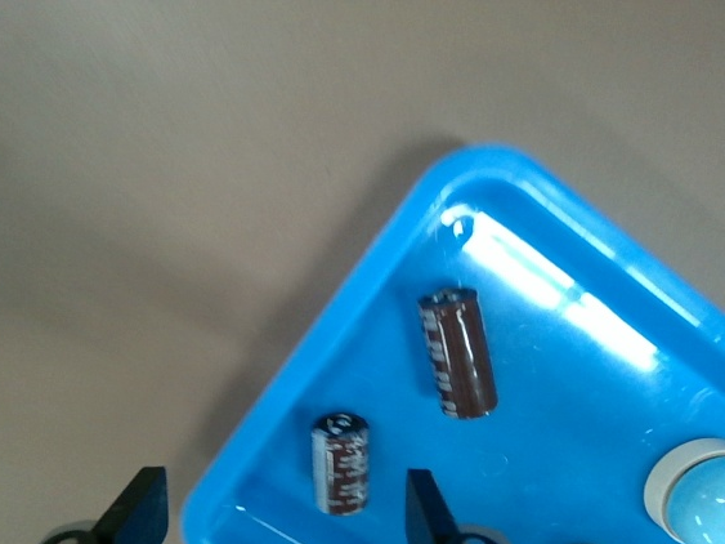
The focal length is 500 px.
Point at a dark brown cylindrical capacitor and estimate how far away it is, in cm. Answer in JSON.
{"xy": [451, 316], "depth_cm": 23.4}
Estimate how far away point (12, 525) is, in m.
0.30
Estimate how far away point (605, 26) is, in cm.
23.1
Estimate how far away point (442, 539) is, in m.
0.12
